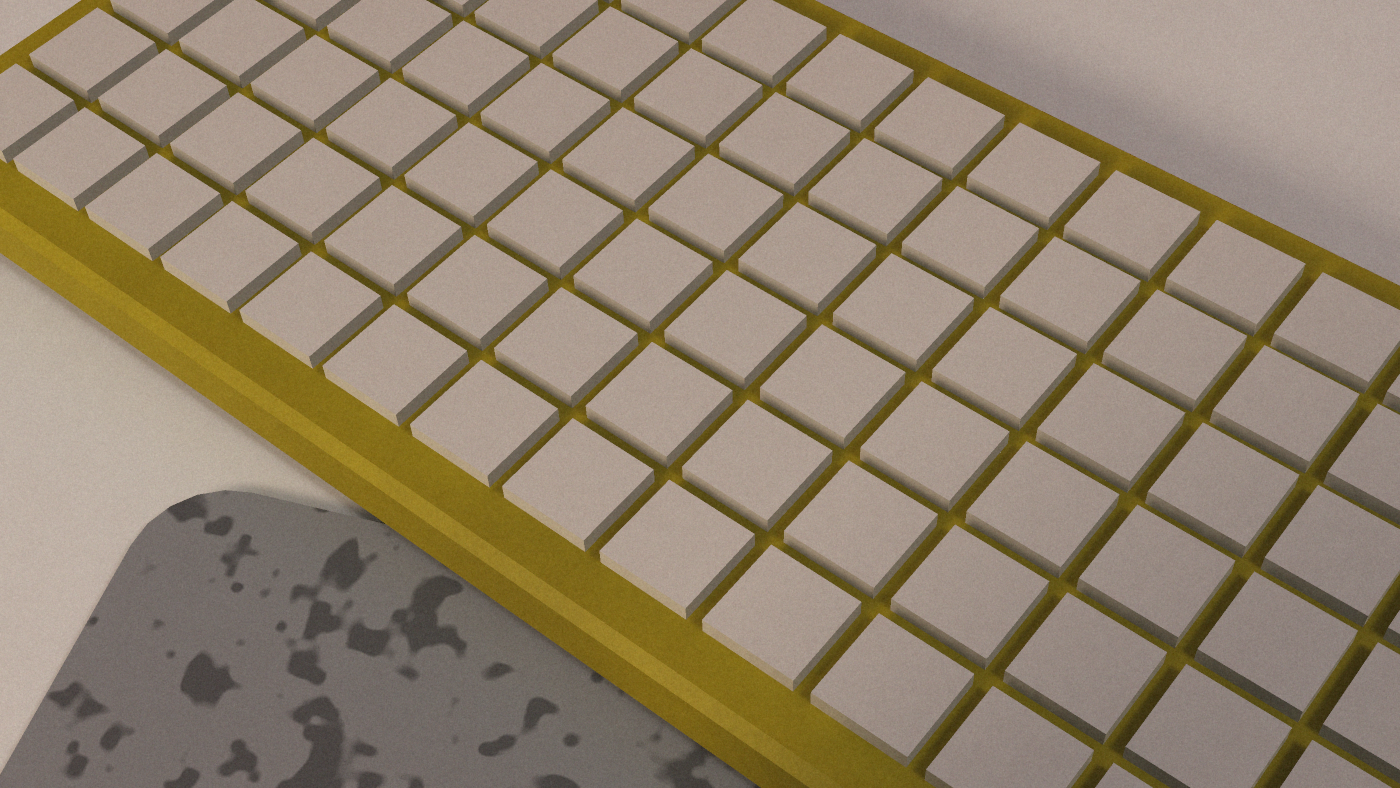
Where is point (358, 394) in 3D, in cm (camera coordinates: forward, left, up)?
(30.2, 5.3, 0.0)

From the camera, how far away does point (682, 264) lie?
315 mm

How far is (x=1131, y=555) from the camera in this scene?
0.910ft

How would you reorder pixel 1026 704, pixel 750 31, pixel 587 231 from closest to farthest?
1. pixel 1026 704
2. pixel 587 231
3. pixel 750 31

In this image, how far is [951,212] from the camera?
32.0 cm

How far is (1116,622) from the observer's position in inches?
10.65

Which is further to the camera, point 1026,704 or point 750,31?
point 750,31

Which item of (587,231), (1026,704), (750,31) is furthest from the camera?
(750,31)

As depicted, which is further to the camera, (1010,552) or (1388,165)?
(1388,165)

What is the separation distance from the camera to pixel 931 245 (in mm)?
316

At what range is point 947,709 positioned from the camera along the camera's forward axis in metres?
0.264

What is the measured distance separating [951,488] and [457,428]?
0.075 meters

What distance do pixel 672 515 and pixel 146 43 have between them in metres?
0.143

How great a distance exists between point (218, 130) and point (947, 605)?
0.154 m

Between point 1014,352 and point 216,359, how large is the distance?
0.414 ft

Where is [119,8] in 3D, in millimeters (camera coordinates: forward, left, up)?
(360, 108, 71)

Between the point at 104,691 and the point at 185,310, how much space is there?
6.4cm

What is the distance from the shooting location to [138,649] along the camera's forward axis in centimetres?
29.2

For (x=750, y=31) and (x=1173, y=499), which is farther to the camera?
(x=750, y=31)

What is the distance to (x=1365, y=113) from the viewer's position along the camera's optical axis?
35.9 cm

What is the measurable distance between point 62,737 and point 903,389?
0.136m

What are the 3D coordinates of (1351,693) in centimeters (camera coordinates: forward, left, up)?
(26.3, -8.8, -4.0)

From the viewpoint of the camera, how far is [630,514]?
0.288m
